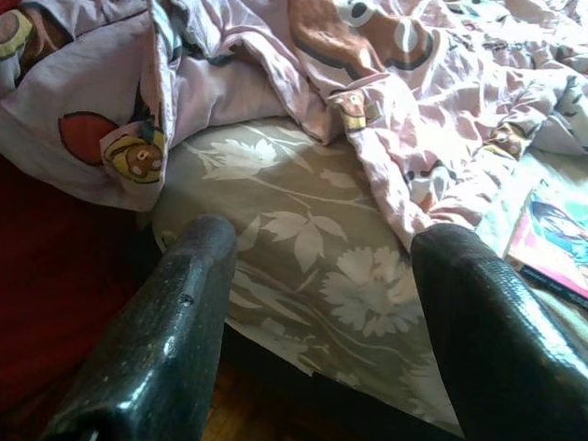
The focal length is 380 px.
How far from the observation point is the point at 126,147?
40.2 cm

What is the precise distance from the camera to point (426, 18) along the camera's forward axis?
30.36 inches

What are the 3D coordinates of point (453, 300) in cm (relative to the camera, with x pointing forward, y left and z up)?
(7.8, -3.3, -1.7)

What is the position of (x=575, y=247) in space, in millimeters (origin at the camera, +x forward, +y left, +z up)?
(391, -296, -29)

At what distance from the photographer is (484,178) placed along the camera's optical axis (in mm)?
429

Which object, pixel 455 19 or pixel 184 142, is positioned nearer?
pixel 184 142

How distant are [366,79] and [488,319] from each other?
44.8cm

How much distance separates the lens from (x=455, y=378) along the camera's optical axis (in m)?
0.077

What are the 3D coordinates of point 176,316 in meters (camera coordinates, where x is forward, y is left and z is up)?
(0.060, 0.019, -0.015)

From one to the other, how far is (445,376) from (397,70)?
0.531 meters

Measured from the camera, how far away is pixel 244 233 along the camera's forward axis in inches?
16.60

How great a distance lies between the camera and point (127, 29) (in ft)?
1.479

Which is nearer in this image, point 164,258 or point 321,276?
point 164,258

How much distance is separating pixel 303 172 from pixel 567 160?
384mm

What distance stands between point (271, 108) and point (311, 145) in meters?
0.069

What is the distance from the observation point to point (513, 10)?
3.023ft

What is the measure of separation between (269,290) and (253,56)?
0.919 feet

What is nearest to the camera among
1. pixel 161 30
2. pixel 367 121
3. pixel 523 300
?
pixel 523 300

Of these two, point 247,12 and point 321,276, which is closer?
point 321,276

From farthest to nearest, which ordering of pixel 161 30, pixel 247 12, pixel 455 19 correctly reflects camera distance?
pixel 455 19 > pixel 247 12 > pixel 161 30

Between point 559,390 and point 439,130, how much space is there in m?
0.482

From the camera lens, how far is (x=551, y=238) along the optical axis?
396 mm

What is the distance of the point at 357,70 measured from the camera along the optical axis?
48.4cm
